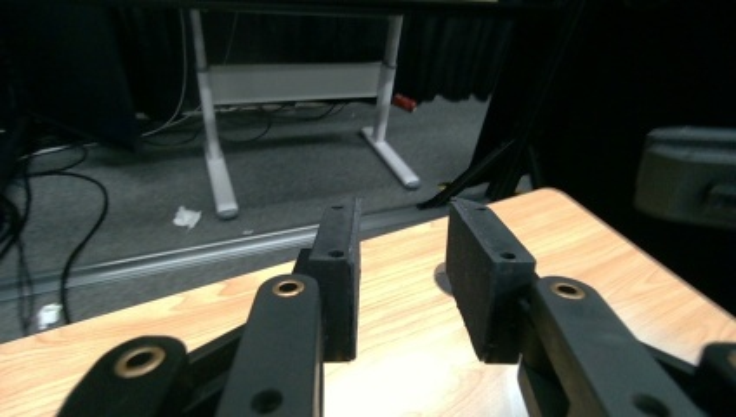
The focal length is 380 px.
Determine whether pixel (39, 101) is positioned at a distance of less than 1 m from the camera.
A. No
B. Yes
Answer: A.
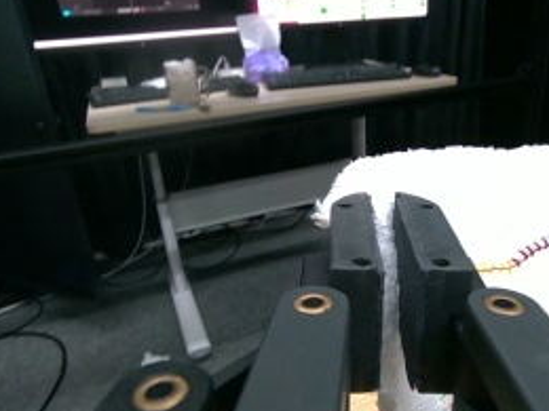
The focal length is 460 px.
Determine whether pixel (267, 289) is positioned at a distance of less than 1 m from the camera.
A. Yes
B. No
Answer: B.
